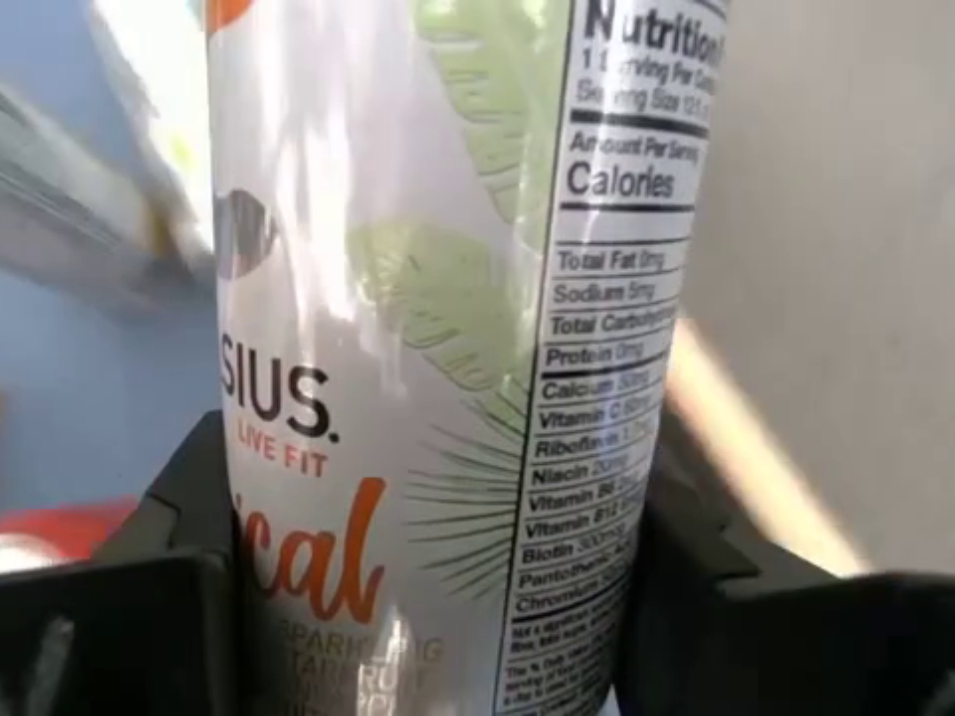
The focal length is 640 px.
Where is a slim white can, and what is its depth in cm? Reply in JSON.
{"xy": [416, 339], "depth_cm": 5.8}
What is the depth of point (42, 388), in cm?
30.6
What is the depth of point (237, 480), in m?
0.071
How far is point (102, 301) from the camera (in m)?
0.274
